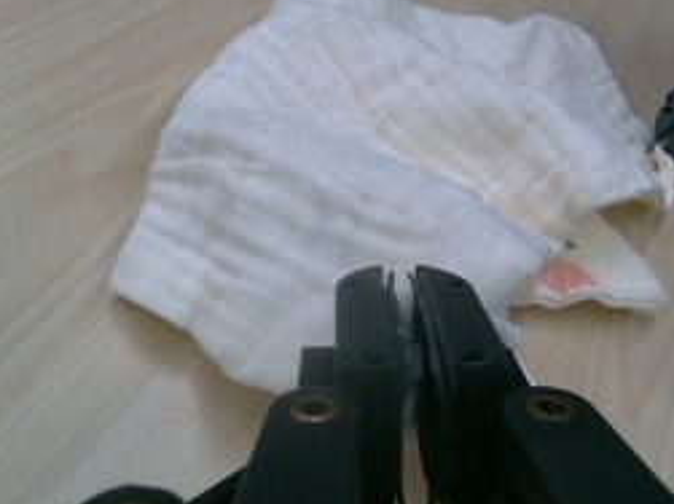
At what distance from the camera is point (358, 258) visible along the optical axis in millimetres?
137

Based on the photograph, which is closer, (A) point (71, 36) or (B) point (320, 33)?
(B) point (320, 33)

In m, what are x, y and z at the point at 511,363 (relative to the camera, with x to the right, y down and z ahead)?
(0.023, 0.015, 0.077)

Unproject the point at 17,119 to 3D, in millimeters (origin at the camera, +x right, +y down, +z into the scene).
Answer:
(-101, -42, 187)

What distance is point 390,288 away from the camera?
0.105 meters

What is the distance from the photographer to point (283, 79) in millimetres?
184

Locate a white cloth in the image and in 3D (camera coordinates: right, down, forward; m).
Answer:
[379, 159], at (0.012, -0.025, 0.163)

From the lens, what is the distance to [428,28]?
0.823 feet

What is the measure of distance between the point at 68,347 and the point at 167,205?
45 millimetres

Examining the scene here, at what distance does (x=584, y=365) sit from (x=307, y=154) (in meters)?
0.107

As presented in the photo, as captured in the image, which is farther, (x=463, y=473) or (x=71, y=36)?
(x=71, y=36)

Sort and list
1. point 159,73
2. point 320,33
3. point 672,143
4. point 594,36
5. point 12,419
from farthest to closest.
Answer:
point 594,36 → point 672,143 → point 159,73 → point 320,33 → point 12,419

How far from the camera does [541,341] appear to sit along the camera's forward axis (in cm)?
17.9

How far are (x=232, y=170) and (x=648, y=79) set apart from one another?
0.252 meters

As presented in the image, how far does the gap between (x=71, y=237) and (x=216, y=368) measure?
0.058m

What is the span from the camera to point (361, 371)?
7.7 cm

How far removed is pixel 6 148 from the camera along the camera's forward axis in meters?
0.179

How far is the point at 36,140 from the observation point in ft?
0.602
